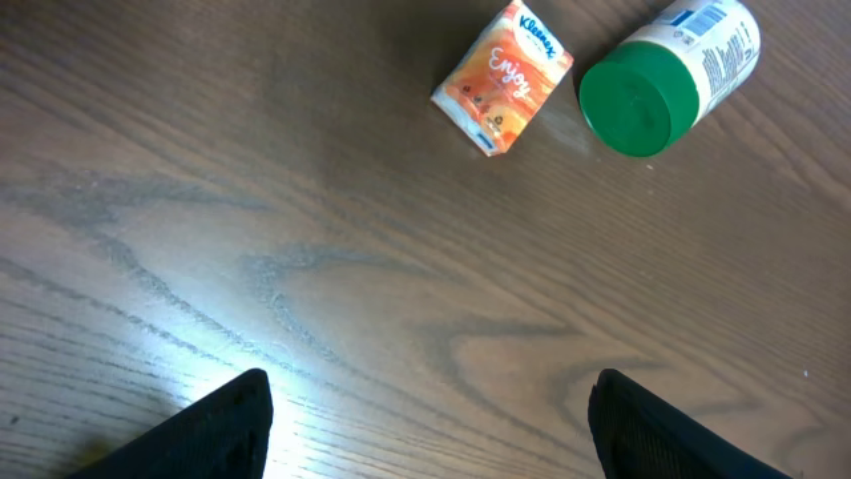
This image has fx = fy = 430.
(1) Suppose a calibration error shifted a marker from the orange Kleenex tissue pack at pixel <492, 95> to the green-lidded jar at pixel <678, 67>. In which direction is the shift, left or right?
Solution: right
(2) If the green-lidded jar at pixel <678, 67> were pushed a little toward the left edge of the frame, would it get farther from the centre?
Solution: no
